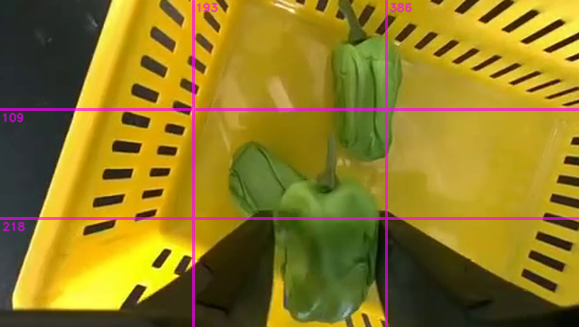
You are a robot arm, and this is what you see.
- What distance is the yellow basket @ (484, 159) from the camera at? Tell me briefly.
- About 13.8cm.
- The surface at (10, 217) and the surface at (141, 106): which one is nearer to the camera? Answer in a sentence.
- The surface at (141, 106) is nearer the lens.
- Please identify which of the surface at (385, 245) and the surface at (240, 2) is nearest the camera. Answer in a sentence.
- It's the surface at (385, 245).
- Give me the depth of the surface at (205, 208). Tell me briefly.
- Close to 13.4cm.
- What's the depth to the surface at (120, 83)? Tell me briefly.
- 8.5cm, roughly.
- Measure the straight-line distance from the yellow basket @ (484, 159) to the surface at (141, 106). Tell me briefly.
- About 11.3cm, straight-line.
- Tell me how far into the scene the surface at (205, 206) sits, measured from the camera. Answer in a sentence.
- It's roughly 13.4cm from the lens.
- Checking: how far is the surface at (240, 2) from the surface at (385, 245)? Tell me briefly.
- Best guess: 8.8cm.
